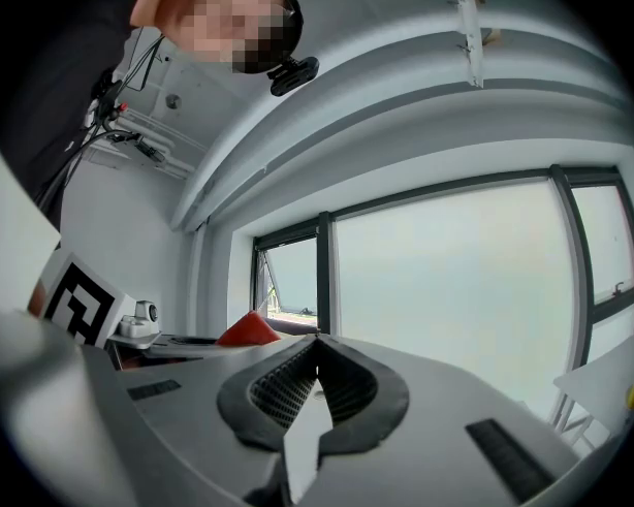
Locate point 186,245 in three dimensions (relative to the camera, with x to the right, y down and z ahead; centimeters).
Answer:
(-174.6, -12.1, 174.0)

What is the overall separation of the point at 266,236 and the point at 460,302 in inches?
62.01

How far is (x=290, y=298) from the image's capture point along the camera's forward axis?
60.50 inches

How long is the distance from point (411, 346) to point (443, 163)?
958mm

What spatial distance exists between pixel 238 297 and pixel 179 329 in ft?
3.856

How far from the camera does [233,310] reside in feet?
4.283

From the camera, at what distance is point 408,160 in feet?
1.915

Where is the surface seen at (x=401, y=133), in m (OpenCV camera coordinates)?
(0.408, -0.587, 0.603)

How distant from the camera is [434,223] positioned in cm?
76.2

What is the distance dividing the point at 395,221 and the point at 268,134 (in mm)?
871

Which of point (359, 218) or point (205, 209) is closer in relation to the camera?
point (359, 218)

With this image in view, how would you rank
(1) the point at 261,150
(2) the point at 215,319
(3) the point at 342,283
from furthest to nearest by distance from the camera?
(2) the point at 215,319 > (3) the point at 342,283 > (1) the point at 261,150

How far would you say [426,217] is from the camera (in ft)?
2.589

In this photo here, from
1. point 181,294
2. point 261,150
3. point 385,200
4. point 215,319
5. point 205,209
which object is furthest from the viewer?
point 181,294

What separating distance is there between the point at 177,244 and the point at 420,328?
8.626 feet

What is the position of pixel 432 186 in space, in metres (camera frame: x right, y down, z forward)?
(0.648, -0.383, 0.730)

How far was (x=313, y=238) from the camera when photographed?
3.920 feet

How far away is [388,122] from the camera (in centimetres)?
61.1

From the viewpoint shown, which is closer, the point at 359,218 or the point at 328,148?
the point at 328,148

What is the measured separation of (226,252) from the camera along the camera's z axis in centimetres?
142.5

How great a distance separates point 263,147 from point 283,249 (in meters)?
0.916

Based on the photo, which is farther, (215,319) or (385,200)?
(215,319)

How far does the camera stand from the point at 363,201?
0.962 meters
